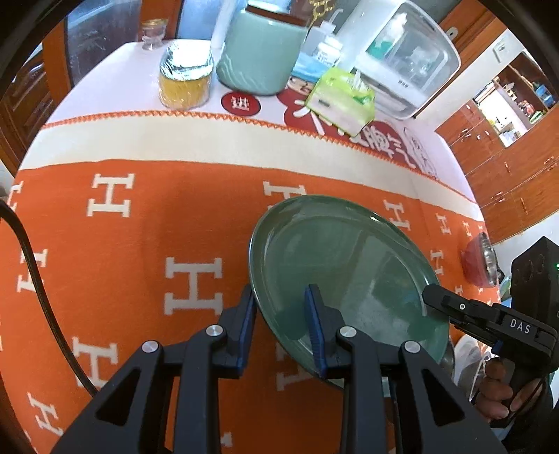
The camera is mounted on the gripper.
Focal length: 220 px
Estimate depth: the point at 190,190.
[a] 5.9 centimeters
[b] 10.2 centimeters
[c] 3.4 centimeters
[d] 17.8 centimeters
Answer: d
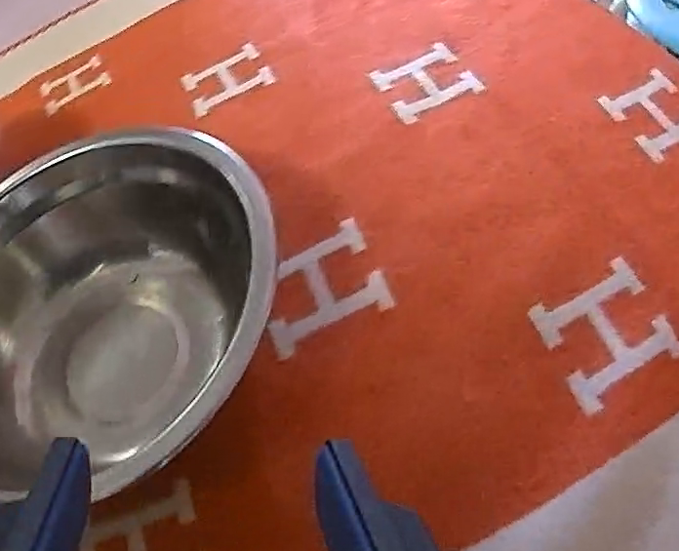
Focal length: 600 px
Estimate depth: the point at 36,193.
[a] 5.9 centimeters
[b] 21.9 centimeters
[c] 11.3 centimeters
Answer: b
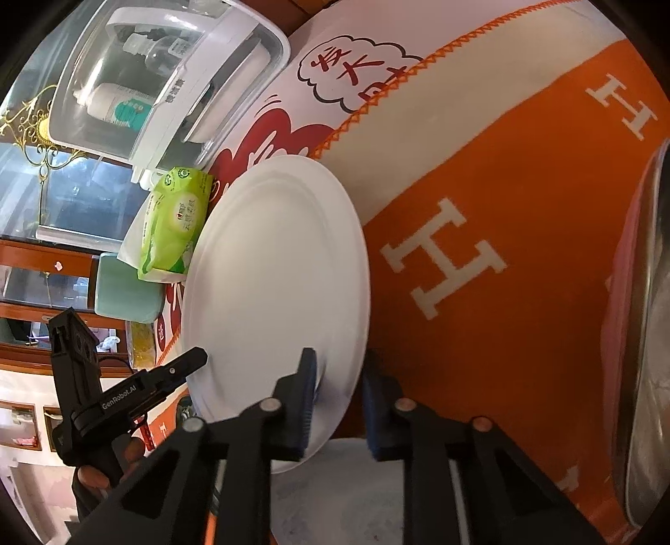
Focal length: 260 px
Estimate depth: the point at 212,444.
[a] 20.3 centimeters
[b] 6.0 centimeters
[c] 11.1 centimeters
Answer: b
